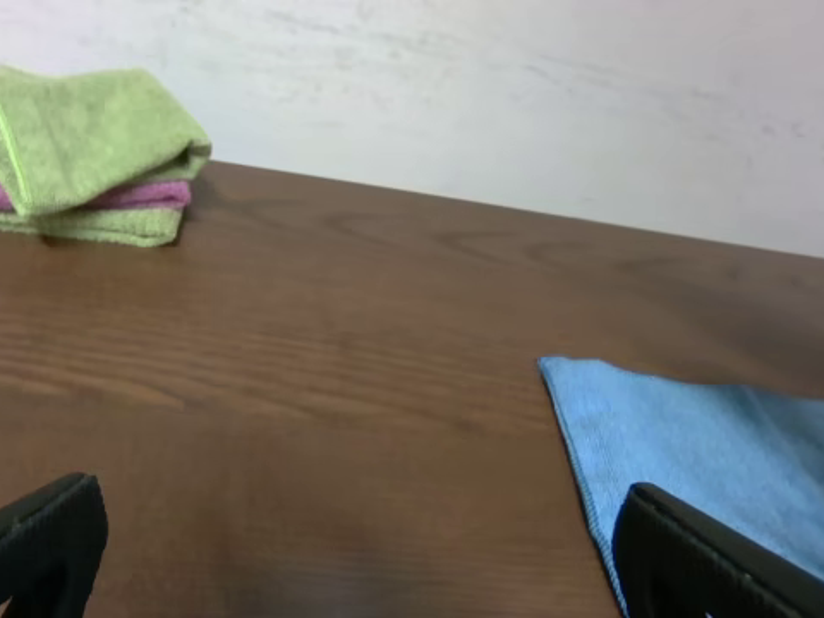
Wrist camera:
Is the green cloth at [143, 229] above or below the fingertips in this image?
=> above
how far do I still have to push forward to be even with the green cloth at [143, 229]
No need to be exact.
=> 34 cm
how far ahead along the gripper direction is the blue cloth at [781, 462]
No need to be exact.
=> 22 cm
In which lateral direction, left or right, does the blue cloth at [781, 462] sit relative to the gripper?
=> right
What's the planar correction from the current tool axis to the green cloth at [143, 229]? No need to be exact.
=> left: 17 cm and down: 6 cm
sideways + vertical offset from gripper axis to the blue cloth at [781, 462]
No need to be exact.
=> right: 29 cm and down: 19 cm
